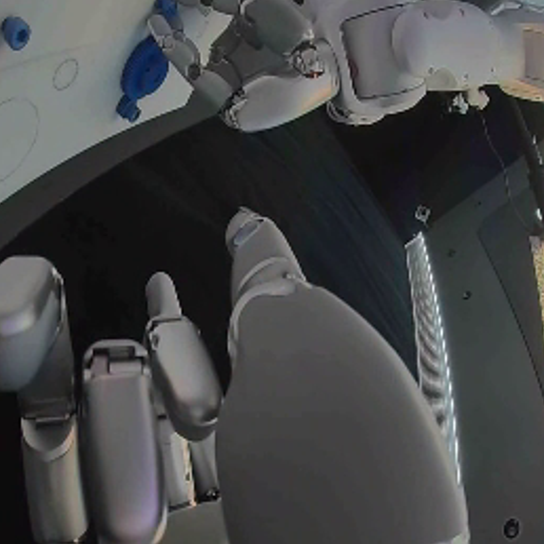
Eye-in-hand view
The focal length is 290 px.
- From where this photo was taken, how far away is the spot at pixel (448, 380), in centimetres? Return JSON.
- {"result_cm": 200.0}
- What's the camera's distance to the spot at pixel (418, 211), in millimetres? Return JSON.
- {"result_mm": 3106}
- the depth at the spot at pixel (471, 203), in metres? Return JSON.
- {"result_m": 2.784}
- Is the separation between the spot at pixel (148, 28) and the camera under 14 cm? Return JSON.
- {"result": false}
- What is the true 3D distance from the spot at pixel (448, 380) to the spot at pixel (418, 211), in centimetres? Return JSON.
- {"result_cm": 168.5}
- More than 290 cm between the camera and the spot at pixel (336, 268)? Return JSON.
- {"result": false}
